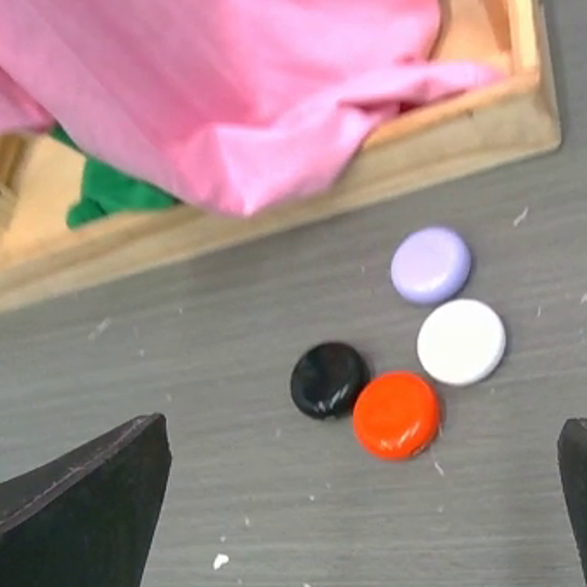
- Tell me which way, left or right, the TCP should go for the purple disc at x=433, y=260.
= right
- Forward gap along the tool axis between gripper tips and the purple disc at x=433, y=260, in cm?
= 21.6
